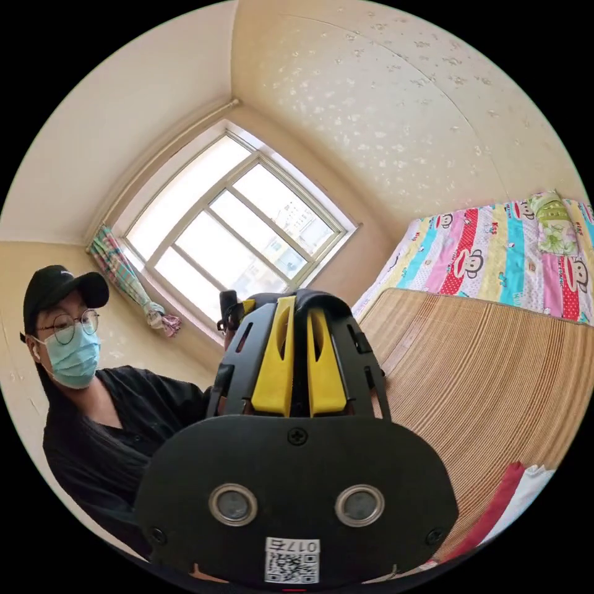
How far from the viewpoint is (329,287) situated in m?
1.516

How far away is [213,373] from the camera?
1.454 metres

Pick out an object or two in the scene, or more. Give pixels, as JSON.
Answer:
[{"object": "striped cartoon bedsheet", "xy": [495, 253]}]
